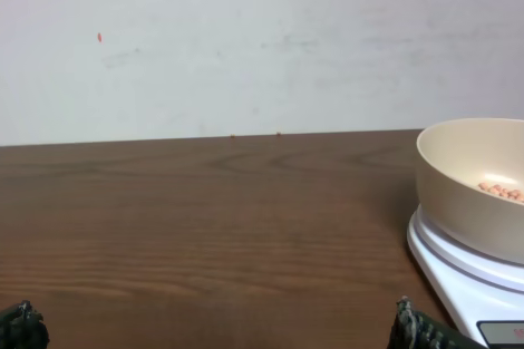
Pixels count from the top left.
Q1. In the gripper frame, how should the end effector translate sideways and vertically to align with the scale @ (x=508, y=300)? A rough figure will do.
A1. right 22 cm, down 11 cm

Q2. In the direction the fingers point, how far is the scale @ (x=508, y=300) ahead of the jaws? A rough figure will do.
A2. 14 cm

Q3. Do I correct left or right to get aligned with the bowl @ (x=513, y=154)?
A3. right

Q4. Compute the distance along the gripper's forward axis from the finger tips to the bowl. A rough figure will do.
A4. 26 cm

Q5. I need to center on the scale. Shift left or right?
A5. right

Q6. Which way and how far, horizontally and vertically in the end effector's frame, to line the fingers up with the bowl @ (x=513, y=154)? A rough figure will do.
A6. right 29 cm, down 4 cm

